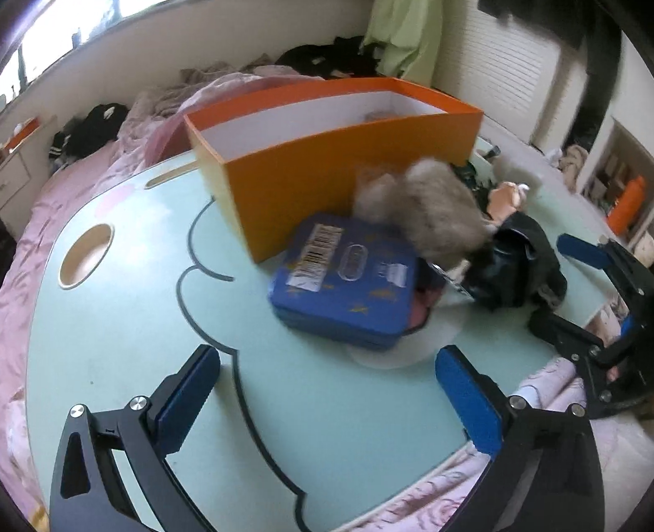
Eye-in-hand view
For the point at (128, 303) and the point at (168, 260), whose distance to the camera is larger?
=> The point at (168, 260) is further.
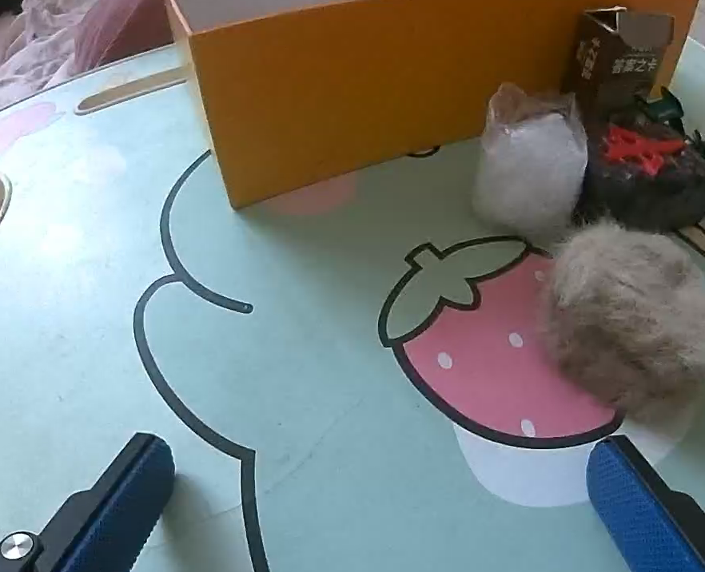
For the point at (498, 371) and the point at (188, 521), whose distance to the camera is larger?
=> The point at (498, 371) is further.
